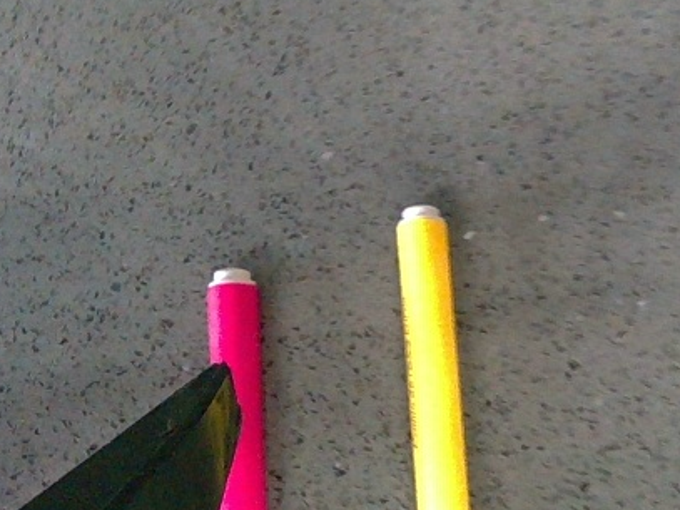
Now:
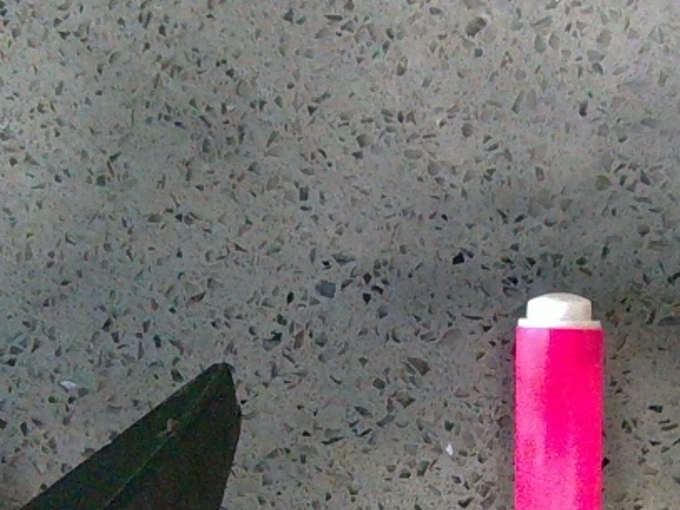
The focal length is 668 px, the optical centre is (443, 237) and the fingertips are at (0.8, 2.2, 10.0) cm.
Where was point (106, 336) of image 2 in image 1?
out of view
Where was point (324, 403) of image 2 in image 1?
[117, 352]
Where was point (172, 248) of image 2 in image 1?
[30, 276]
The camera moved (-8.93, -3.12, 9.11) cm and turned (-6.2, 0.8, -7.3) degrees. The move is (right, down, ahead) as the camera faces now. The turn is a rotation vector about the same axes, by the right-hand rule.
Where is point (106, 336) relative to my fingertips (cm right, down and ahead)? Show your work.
Match in image 1: out of view, so can't triangulate
Estimated depth ≈ 13.0 cm
Right of the camera = (x − centre x) × depth / focal length = (106 − 443) × 13.0 / 668 = -6.6 cm
Down from the camera = (y − centre y) × depth / focal length = (336 − 237) × 13.0 / 668 = 1.9 cm
From the fingertips = (right, down, depth) − fingertips = (-6.6, 1.9, 13.0) − (0.8, 2.2, 10.0) = (-7.4, -0.3, 3.0) cm
Would closing now pinch that exact spot? no
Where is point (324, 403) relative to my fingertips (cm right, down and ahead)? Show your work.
Match in image 1: (117, 352)
Lens distortion: small
Corrected for the turn = (117, 352) rotated by (6.2, -0.8, 7.3) degrees = (101, 237)
Shift in x = 101 − 324 = -223 px
Pixels from centre = 101 − 443 = -342 px
Depth = (focal length × move right − pixels from centre × move ahead) / shift = (668 × (-8.93) − (-342) × 9.11) / (-223) = (-5965.24 − (-3115.62)) / (-223) = -2849.62 / (-223) = 12.8 cm
Right of the camera = (x − centre x) × depth / focal length = (324 − 443) × 12.8 / 668 = -2.3 cm
Down from the camera = (y − centre y) × depth / focal length = (403 − 237) × 12.8 / 668 = 3.2 cm
From the fingertips = (right, down, depth) − fingertips = (-2.3, 3.2, 12.8) − (0.8, 2.2, 10.0) = (-3.1, 1.0, 2.8) cm
Would closing now pinch that exact spot? no
